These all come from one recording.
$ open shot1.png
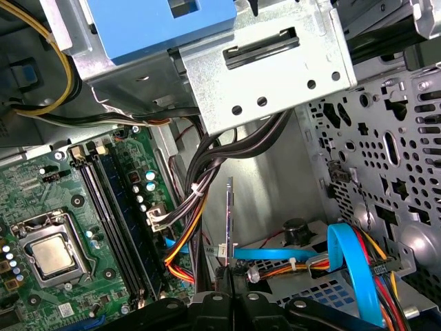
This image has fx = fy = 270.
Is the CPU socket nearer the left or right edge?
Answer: left
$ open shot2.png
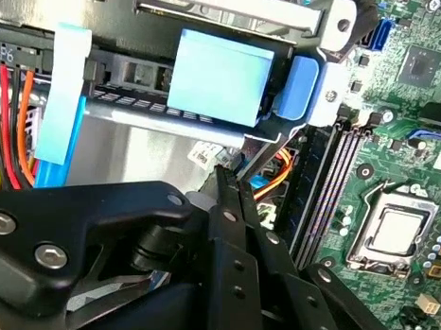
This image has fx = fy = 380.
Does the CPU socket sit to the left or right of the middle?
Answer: right
